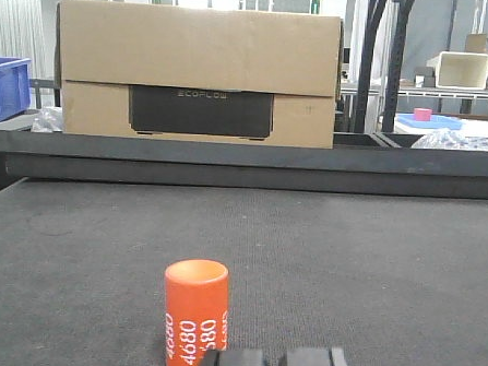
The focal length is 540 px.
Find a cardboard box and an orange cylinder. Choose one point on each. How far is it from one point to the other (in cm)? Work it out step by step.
Cardboard box: pixel (199, 74), depth ≈ 86.7 cm
Orange cylinder: pixel (197, 317), depth ≈ 37.6 cm
Offset across the image ≈ 31.5 cm
Depth offset = 86.7 - 37.6 = 49.1 cm
Distance = √(offset across the image² + depth offset²) = √(31.5² + 49.1²) = 58.3 cm
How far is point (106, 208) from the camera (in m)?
0.770
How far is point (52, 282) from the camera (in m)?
0.537
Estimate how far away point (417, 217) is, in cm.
81.2
